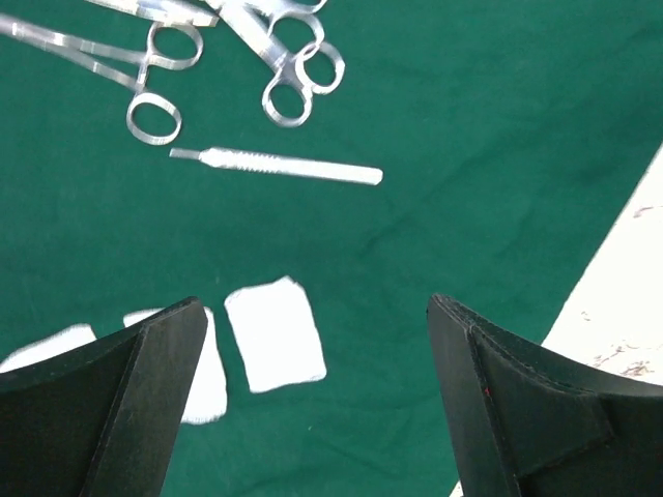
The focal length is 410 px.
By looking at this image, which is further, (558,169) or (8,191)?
(558,169)

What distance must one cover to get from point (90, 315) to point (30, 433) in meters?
0.192

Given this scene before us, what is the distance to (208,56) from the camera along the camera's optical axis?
22.7cm

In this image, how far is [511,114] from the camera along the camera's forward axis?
27.5cm

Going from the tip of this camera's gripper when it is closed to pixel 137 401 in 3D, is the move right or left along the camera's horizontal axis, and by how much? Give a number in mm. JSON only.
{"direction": "left", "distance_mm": 40}

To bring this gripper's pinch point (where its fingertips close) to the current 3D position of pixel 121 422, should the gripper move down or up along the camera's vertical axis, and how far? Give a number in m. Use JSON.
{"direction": "down", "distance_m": 0.019}

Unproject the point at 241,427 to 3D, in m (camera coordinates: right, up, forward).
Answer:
(-0.060, -0.112, 0.261)

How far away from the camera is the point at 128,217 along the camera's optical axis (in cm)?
22.9

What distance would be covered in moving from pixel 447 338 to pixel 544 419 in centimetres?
5.8

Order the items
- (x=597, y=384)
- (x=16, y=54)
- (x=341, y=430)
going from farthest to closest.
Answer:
(x=341, y=430) → (x=16, y=54) → (x=597, y=384)

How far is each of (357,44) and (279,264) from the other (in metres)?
0.143

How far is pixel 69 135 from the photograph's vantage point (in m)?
0.216

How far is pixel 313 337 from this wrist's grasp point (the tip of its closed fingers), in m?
0.119

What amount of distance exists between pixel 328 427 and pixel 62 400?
23.0 centimetres

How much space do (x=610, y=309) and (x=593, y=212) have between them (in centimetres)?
8.4

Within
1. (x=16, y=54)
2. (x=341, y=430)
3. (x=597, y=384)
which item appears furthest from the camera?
(x=341, y=430)

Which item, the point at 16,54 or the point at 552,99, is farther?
the point at 552,99

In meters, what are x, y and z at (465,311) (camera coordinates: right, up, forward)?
(0.039, -0.017, 0.122)

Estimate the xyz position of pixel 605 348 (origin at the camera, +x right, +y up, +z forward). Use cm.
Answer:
(22.2, -7.8, 33.0)

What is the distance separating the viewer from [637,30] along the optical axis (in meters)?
0.289

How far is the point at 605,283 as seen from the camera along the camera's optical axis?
31.9cm

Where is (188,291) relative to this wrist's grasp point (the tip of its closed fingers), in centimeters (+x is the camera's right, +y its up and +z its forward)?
(-8.1, -0.4, 9.3)

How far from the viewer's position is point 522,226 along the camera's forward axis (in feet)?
0.951

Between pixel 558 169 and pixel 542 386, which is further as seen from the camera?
pixel 558 169

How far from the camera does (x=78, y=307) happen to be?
0.229 metres

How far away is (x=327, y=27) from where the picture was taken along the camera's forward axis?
239mm

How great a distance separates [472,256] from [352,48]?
0.158m
